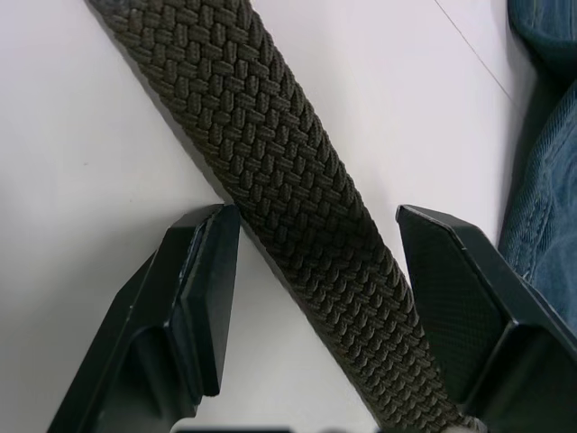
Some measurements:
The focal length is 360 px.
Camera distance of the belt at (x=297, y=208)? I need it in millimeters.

93 mm

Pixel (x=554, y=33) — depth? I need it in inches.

7.2 in

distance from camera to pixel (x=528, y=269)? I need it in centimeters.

16.2 cm

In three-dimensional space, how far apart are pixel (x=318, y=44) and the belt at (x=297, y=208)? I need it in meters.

0.049 m

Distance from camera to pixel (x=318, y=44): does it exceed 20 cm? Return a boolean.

false

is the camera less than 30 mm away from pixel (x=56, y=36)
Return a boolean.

false

